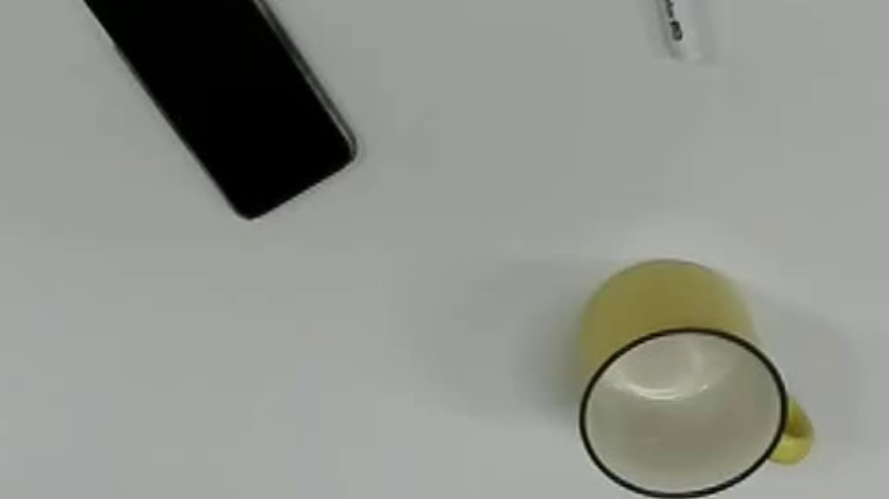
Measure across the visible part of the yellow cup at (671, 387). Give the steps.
Real size ≈ 12.0 cm
Opposite edges: (612, 280), (727, 488)
Size in the image = √((727 - 612)² + (488 - 280)²) = 238 px
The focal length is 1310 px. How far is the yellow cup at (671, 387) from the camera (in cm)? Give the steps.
Depth = focal length · real size / size in the image = 1310 · 12.0 / 238 = 66.1 cm
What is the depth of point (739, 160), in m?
0.642
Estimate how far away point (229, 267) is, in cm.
70.8
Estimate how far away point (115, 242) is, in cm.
70.8
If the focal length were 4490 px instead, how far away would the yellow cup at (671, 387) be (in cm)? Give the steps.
Depth = focal length · real size / size in the image = 4490 · 12.0 / 238 = 226.4 cm
